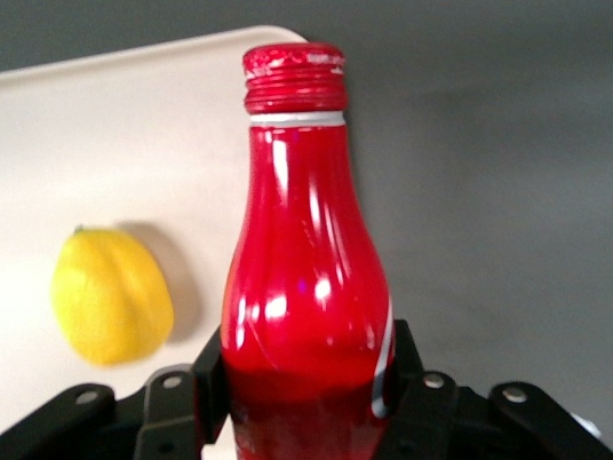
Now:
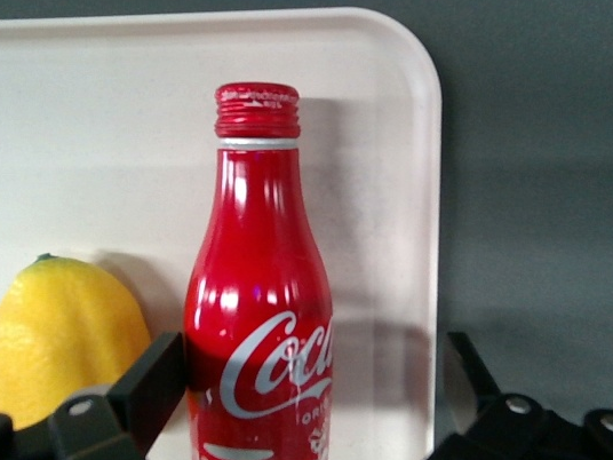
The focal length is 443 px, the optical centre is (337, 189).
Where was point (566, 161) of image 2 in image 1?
[424, 109]
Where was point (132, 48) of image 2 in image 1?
[112, 76]
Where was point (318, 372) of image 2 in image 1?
moved
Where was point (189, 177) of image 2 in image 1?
[169, 161]
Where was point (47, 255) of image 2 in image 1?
[81, 226]
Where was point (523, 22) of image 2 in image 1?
[379, 18]
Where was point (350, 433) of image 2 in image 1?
hidden
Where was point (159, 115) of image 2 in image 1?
[140, 120]
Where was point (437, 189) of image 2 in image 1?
hidden
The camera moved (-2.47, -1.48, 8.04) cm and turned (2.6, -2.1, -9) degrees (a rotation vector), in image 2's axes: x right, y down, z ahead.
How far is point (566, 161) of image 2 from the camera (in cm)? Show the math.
Match in image 1: (424, 109)
Lens distortion: small
With the camera's turn undone = (424, 109) rotated by (-2.6, 2.1, 9) degrees = (450, 145)
Shift in x = 450 - 566 = -116 px
Pixels from centre = 450 - 337 = 113 px
Depth = (focal length × move right - pixels from centre × move ahead) / shift = (443 × (-2.47) - 113 × 8.04) / (-116) = (-1094.21 - 908.52) / (-116) = -2002.73 / (-116) = 17.3 cm
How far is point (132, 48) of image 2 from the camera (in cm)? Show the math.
Match in image 1: (112, 76)
Lens distortion: small
With the camera's turn undone = (112, 76) rotated by (-2.6, 2.1, 9) degrees = (153, 67)
Shift in x = 153 - 132 = 21 px
Pixels from centre = 153 - 337 = -184 px
Depth = (focal length × move right - pixels from centre × move ahead) / shift = (443 × (-2.47) - (-184) × 8.04) / 21 = (-1094.21 - (-1479.36)) / 21 = 385.15 / 21 = 18.3 cm
